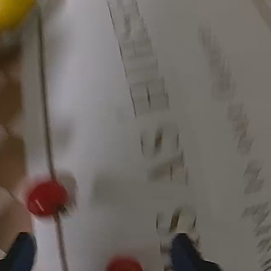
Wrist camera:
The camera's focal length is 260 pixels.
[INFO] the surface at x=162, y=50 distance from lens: 8.3 in
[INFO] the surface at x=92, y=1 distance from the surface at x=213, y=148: 7.3 in
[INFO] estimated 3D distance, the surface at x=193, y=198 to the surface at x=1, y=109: 7.3 in
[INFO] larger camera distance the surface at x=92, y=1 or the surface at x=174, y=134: the surface at x=92, y=1
